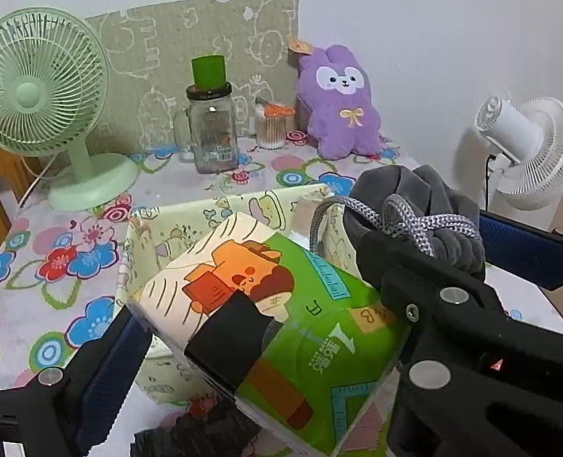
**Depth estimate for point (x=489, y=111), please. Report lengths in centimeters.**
65.6 centimeters

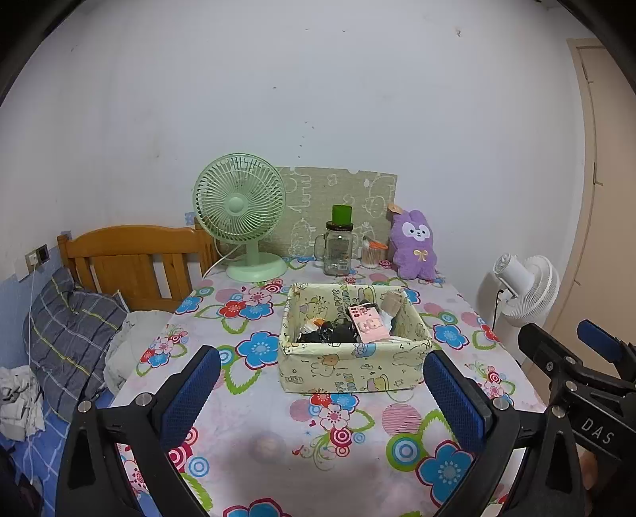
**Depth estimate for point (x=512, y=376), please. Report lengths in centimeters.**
31.8 centimeters

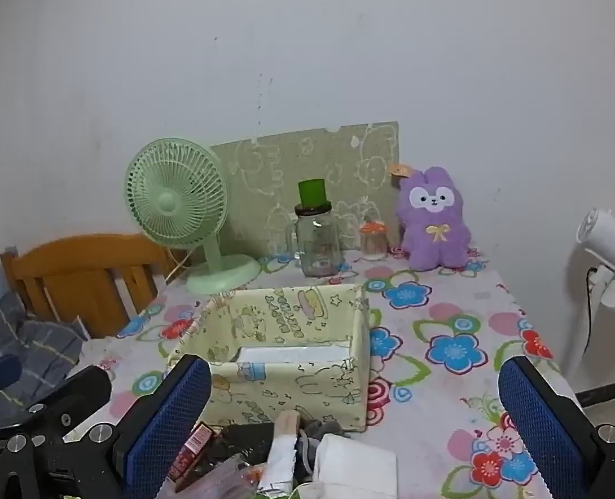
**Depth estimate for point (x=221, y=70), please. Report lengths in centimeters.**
70.9 centimeters

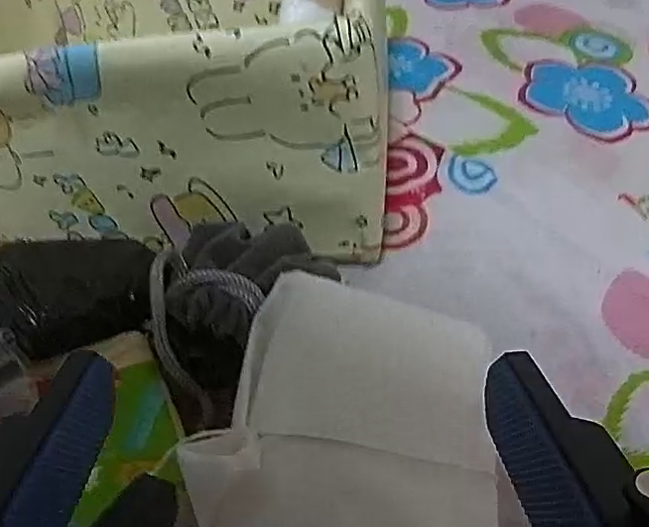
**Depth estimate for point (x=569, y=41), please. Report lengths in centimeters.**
34.6 centimeters

